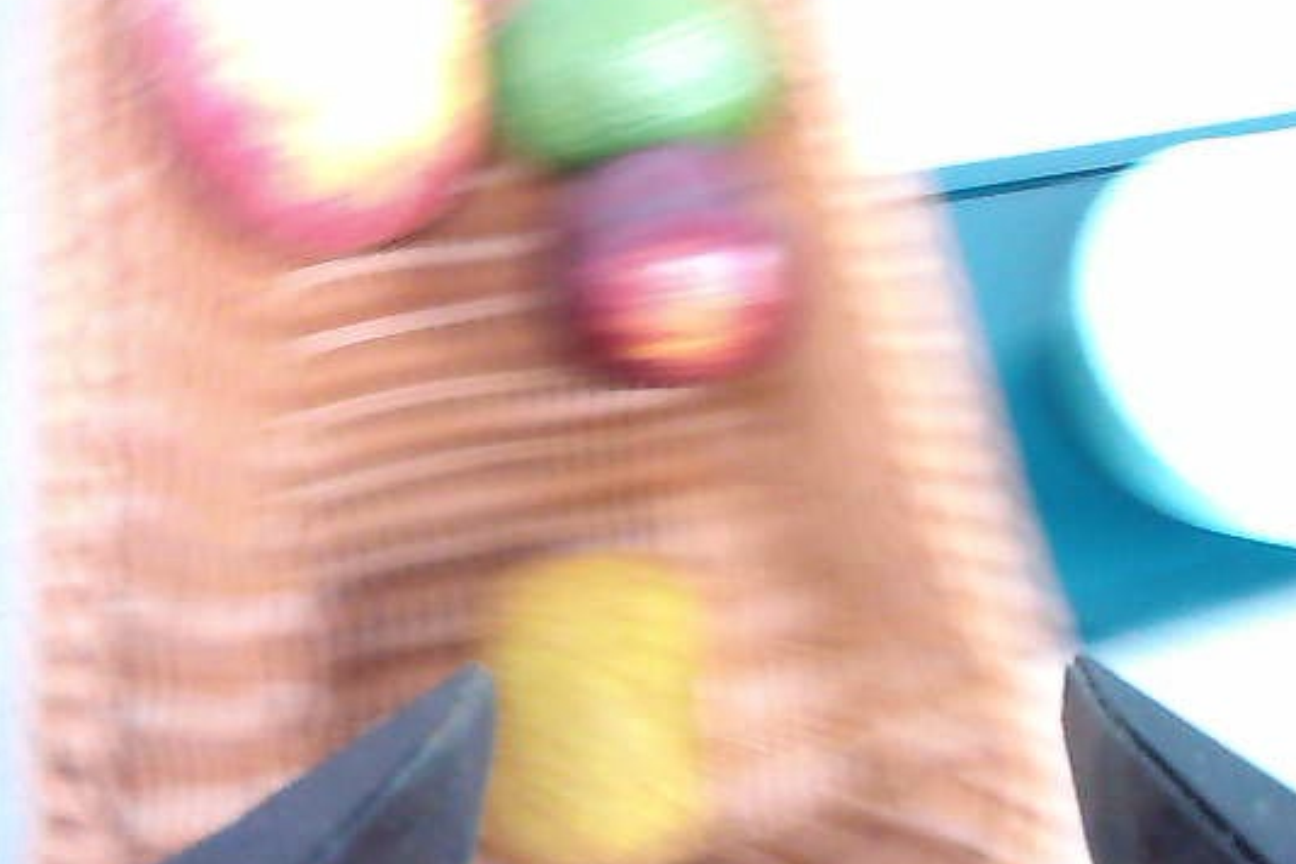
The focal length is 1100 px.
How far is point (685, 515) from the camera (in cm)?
29.6
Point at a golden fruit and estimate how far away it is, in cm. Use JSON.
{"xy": [598, 714], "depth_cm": 22.8}
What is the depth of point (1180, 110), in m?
0.386
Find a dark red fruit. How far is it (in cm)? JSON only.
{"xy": [680, 265], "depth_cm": 25.7}
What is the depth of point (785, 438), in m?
0.305
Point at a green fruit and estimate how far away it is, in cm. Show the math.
Location: (632, 69)
Opposite edges: (496, 85), (757, 31)
Span in pixels = √((757 - 496)² + (85 - 31)²) = 267 px
Real span ≈ 7.0 cm
Depth = focal length × real span / span in pixels = 1100 × 7.0 / 267 = 28.8 cm
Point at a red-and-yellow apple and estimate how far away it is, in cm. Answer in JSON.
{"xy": [316, 76], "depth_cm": 24.9}
